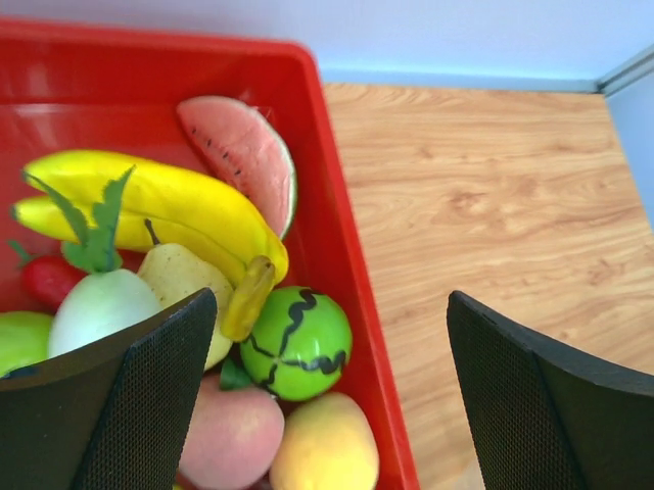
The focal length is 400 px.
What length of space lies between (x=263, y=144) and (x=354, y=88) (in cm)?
16.5

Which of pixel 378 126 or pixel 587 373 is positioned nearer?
pixel 587 373

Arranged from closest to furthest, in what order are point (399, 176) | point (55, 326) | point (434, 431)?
point (55, 326), point (434, 431), point (399, 176)

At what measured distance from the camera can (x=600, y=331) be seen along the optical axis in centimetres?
51.3

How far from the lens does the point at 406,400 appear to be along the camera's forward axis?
1.250 ft

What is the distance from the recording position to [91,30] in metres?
0.266

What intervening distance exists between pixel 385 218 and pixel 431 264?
0.234 feet

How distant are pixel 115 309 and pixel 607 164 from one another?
2.253ft

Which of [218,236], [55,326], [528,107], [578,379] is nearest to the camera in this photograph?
[578,379]

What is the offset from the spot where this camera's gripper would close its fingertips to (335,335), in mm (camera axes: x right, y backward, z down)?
(2, -130, 41)

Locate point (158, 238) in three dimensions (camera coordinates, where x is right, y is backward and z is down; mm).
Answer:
(-127, -287, -7)

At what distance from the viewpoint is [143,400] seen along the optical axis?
0.303ft

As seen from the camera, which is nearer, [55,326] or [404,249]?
[55,326]

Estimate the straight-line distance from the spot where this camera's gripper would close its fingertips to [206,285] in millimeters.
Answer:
142

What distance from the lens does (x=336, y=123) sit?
42.4 cm

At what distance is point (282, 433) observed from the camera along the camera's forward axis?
0.892ft

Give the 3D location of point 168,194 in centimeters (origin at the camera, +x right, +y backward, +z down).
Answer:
(-11.5, -27.5, -3.7)

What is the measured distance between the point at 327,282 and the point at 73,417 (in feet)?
0.893

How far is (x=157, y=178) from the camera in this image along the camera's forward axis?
270 mm

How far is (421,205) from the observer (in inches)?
17.47

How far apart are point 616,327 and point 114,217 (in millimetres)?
600

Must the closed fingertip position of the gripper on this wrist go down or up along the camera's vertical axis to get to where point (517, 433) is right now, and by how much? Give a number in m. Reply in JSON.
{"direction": "down", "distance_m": 0.023}

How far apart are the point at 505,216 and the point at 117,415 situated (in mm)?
489

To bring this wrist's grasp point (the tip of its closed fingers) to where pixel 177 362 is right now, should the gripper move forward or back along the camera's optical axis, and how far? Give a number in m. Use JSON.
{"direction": "back", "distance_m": 0.037}

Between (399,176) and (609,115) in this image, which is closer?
(399,176)

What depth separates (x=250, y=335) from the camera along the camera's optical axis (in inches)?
10.80

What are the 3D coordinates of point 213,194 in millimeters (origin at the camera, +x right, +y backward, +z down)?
(-86, -285, -38)
